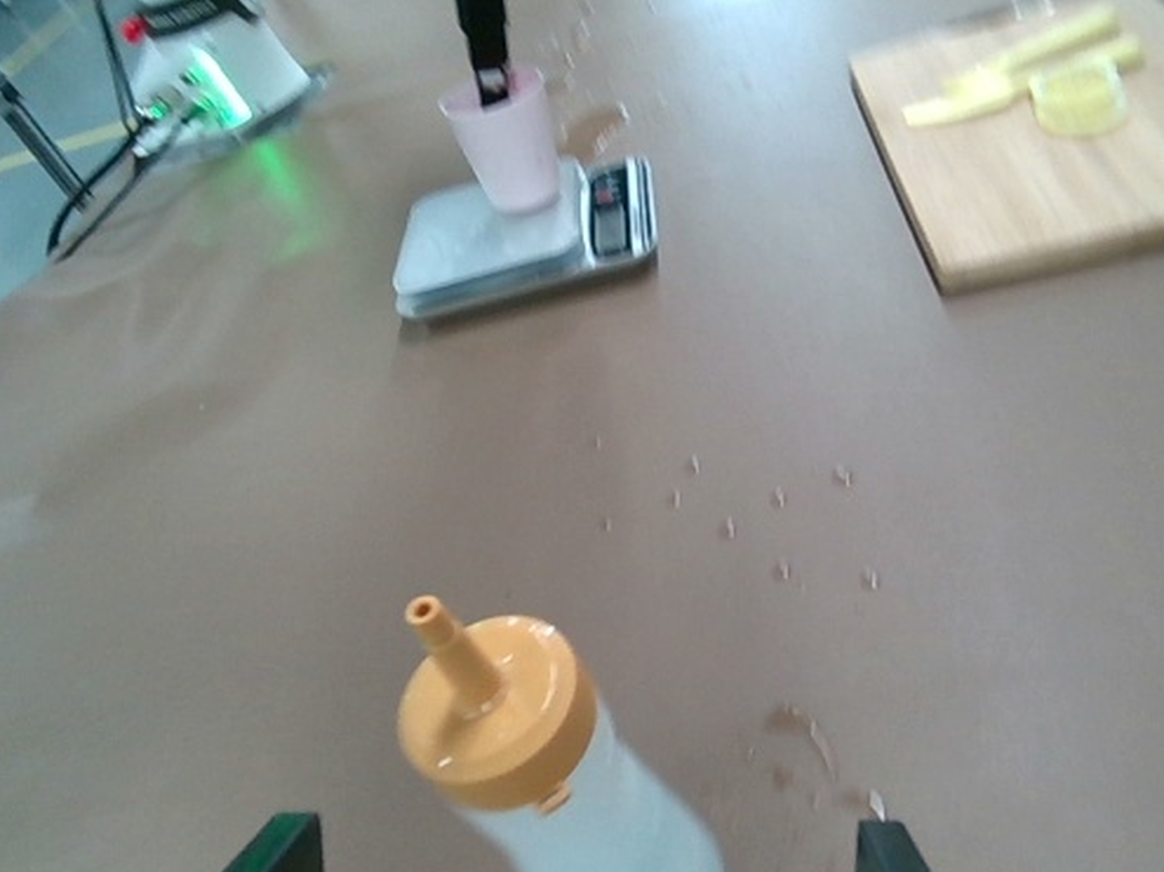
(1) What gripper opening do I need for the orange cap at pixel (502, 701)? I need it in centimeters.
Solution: 5.4 centimeters.
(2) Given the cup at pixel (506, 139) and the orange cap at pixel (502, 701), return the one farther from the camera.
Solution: The cup.
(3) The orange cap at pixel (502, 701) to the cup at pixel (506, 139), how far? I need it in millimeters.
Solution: 511 millimeters.
